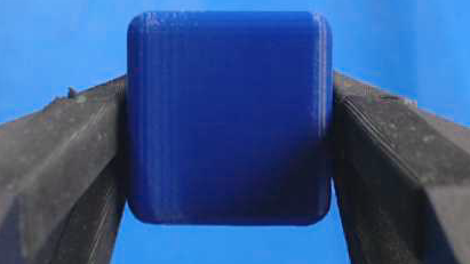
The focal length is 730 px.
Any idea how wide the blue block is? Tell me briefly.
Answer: roughly 3.8 cm
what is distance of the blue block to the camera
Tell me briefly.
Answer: Maybe 13.6 cm.
